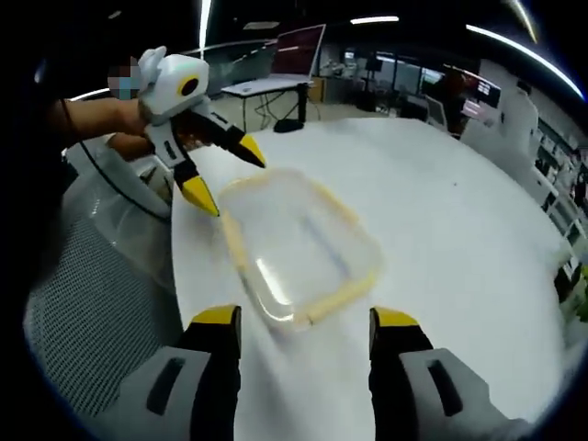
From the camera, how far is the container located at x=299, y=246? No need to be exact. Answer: 0.24 m
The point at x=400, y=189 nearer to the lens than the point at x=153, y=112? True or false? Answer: False
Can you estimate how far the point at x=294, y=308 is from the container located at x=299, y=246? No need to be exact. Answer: 0.08 m
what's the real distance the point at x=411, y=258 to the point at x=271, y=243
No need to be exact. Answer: 0.19 m
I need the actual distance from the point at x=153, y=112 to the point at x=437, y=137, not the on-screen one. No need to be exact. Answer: 0.96 m
